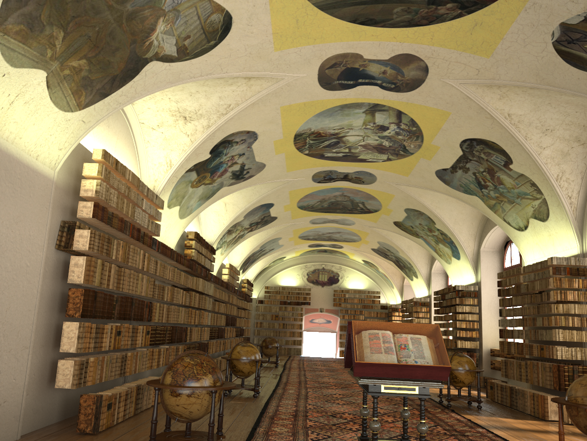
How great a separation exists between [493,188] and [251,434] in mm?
10355

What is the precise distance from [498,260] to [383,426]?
1235cm

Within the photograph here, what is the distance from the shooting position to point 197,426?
30.3 feet

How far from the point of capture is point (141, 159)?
503 inches

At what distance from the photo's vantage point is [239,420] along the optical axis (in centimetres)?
1007

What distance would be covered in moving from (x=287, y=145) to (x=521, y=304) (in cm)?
812

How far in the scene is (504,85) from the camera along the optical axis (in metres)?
10.7

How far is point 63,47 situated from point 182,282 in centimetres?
902

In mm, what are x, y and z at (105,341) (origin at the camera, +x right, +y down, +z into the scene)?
(-3478, 2052, 9387)

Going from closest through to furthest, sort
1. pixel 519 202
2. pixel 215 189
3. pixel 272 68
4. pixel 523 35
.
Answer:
pixel 523 35 < pixel 272 68 < pixel 519 202 < pixel 215 189

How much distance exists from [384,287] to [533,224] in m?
23.7

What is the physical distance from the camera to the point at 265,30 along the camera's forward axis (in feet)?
30.6

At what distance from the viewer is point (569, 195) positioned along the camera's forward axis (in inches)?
499

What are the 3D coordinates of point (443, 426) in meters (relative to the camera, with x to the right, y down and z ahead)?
(3.03, 3.95, 10.27)

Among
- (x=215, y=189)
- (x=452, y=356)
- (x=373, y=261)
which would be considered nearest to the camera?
(x=452, y=356)

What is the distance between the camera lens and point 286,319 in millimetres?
36661

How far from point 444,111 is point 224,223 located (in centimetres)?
1056

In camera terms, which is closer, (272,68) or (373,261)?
(272,68)

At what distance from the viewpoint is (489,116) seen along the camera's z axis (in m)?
12.0

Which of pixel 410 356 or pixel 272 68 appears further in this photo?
pixel 272 68

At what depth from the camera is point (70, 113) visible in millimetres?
8090

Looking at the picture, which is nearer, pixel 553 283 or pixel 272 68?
pixel 272 68

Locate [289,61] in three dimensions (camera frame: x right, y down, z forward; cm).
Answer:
(-9, -352, 1060)
